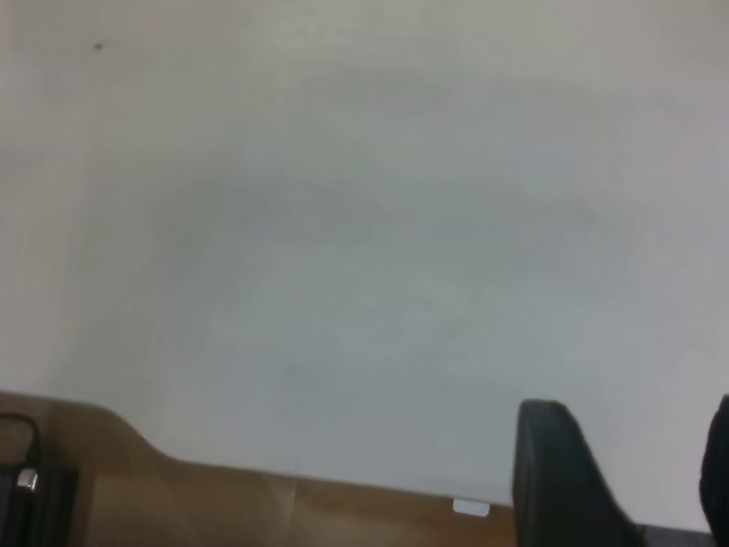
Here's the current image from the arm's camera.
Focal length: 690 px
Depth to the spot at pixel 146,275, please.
43.7 centimeters
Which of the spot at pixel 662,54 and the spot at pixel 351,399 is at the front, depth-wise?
the spot at pixel 351,399
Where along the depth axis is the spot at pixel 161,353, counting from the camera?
42.0 centimeters
